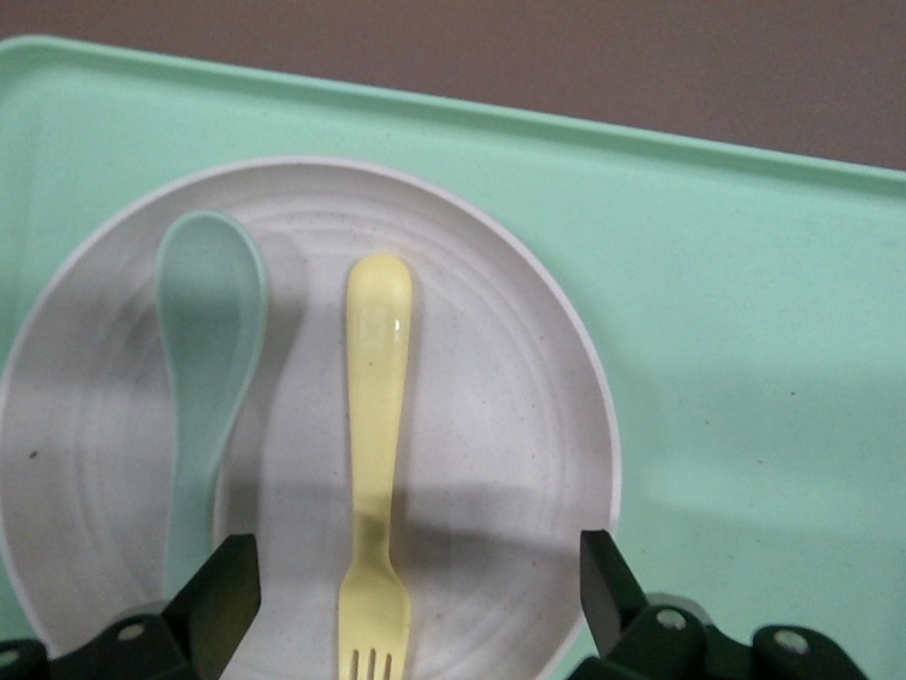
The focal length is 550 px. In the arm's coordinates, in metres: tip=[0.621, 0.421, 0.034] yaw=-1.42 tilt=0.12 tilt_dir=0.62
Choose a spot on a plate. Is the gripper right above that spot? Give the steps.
Plate: at (524, 424)
Spot straight below the gripper: (429, 510)
Gap right in the picture ≈ 0.034 m
Gap up in the picture ≈ 0.030 m
Picture right, in the arm's axes = (cos(yaw), sin(yaw)) = (cos(-1.42), sin(-1.42)) = (0.150, -0.989)
Picture up, in the arm's axes = (-sin(yaw), cos(yaw)) = (0.989, 0.150)
Move = gap right * picture right + gap up * picture up = 0.034 * (0.150, -0.989) + 0.030 * (0.989, 0.150) = (0.035, -0.029) m
Target = tip + move = (0.621, 0.421) + (0.035, -0.029) = (0.656, 0.392) m
Length of the move = sqrt(0.035^2 + (-0.029)^2) = 0.045 m
Lined up (within 0.02 m)? 0.045 >= 0.02, so no
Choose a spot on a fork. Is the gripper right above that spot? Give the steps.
Fork: at (375, 468)
Spot straight below the gripper: (429, 510)
Gap right in the picture ≈ -0.017 m
Gap up in the picture ≈ 0.017 m
Picture right, in the arm's axes = (cos(yaw), sin(yaw)) = (cos(-1.42), sin(-1.42)) = (0.150, -0.989)
Picture up, in the arm's axes = (-sin(yaw), cos(yaw)) = (0.989, 0.150)
Move = gap right * picture right + gap up * picture up = -0.017 * (0.150, -0.989) + 0.017 * (0.989, 0.150) = (0.014, 0.019) m
Target = tip + move = (0.621, 0.421) + (0.014, 0.019) = (0.635, 0.440) m
Length of the move = sqrt(0.014^2 + 0.019^2) = 0.024 m
Lined up (within 0.02 m)? 0.024 >= 0.02, so no
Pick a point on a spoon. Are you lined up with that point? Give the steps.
Spoon: at (205, 367)
Spot straight below the gripper: (429, 510)
Gap right in the picture ≈ -0.069 m
Gap up in the picture ≈ 0.052 m
Picture right, in the arm's axes = (cos(yaw), sin(yaw)) = (cos(-1.42), sin(-1.42)) = (0.150, -0.989)
Picture up, in the arm's axes = (-sin(yaw), cos(yaw)) = (0.989, 0.150)
Move = gap right * picture right + gap up * picture up = -0.069 * (0.150, -0.989) + 0.052 * (0.989, 0.150) = (0.041, 0.076) m
Target = tip + move = (0.621, 0.421) + (0.041, 0.076) = (0.662, 0.497) m
Length of the move = sqrt(0.041^2 + 0.076^2) = 0.086 m
Lined up (within 0.02 m)? 0.086 >= 0.02, so no
